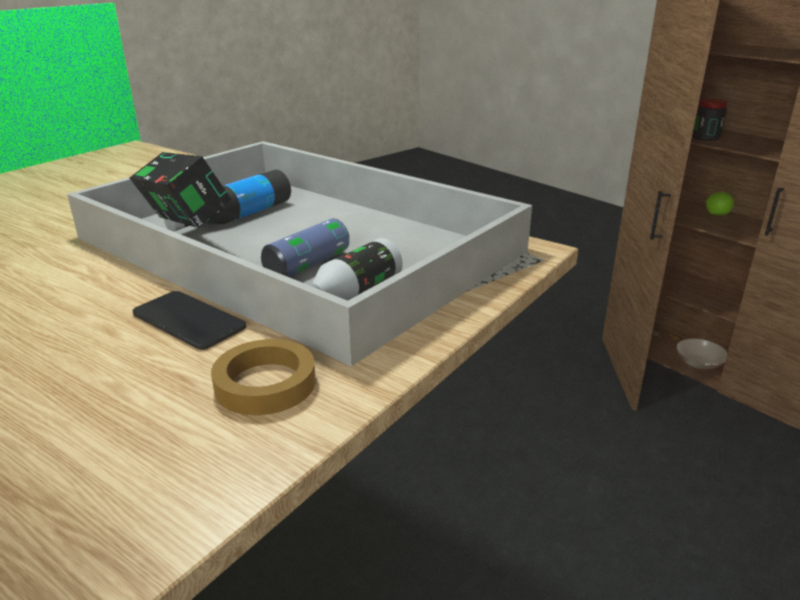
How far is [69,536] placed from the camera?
0.528 metres

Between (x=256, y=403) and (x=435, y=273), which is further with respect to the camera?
(x=435, y=273)

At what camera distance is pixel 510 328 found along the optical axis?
2646 mm

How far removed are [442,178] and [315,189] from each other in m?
3.196

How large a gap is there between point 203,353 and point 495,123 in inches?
154.80

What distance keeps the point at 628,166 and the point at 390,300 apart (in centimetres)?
335.3

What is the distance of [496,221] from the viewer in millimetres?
922

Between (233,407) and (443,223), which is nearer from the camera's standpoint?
(233,407)

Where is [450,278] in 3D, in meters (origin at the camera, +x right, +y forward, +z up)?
(0.065, 0.854, 0.028)

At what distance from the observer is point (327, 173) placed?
3.978 ft

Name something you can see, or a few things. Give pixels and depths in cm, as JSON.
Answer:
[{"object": "can", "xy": [306, 247], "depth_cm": 92.4}]

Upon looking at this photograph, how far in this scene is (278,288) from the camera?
2.532ft

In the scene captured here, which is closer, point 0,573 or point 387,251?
point 0,573

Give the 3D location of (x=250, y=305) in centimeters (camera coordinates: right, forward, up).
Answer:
(-18.6, 82.3, -0.7)

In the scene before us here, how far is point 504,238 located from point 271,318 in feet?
1.154

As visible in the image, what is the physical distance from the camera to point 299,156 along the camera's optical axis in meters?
1.243

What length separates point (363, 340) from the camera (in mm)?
743

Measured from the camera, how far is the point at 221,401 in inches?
26.54
